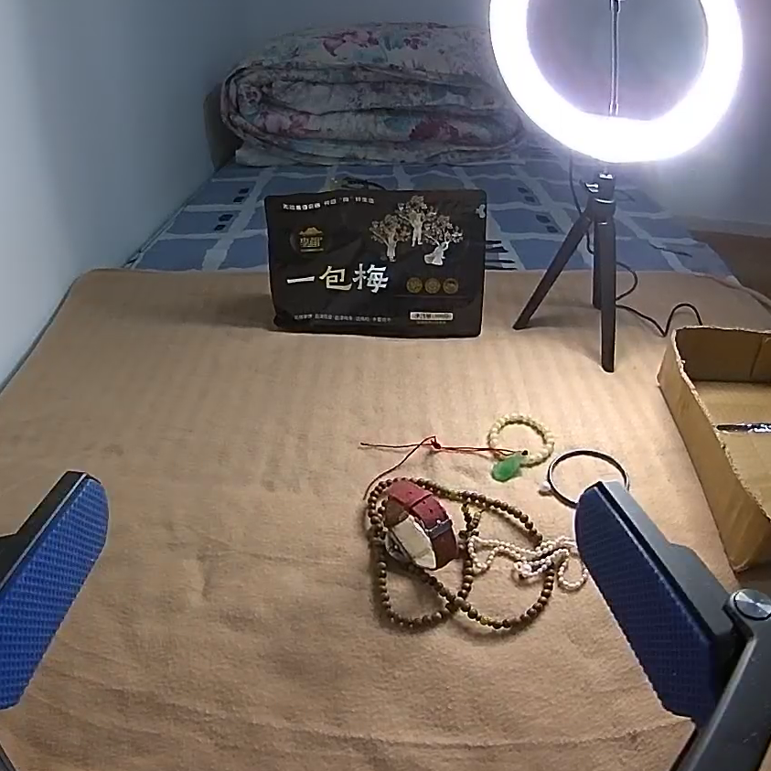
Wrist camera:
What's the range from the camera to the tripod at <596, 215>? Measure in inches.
21.5in from the camera.
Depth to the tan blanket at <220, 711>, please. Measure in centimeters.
It's roughly 27.3cm from the lens.
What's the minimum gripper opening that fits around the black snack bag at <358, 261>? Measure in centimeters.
About 16.0cm.
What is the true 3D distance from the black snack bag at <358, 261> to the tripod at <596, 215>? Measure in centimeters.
It's about 26.6cm.
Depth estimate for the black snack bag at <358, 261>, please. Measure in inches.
The black snack bag at <358, 261> sits about 24.3in away.
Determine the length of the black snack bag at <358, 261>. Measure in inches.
Around 9.3in, longest side.
